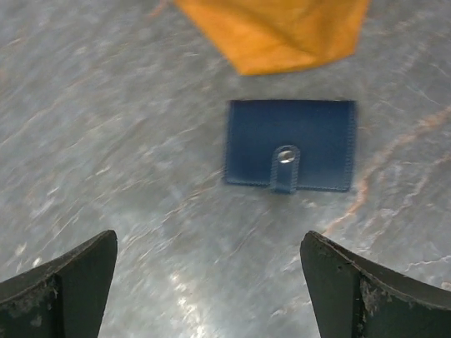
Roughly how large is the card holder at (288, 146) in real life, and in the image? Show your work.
True size: about 10.2 cm
Edge pixels: (226, 145), (353, 148)
Size in pixels = sqrt((353 - 226)^2 + (148 - 145)^2) = 127 px
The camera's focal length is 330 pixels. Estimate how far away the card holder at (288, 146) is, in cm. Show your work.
Distance = focal length * true size / size in pixels = 330 * 10.2 / 127 = 26.5 cm
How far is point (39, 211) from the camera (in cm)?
34.2
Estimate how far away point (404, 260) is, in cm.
26.1
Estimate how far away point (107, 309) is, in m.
0.32
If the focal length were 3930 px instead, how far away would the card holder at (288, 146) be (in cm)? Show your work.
Distance = focal length * true size / size in pixels = 3930 * 10.2 / 127 = 315.6 cm
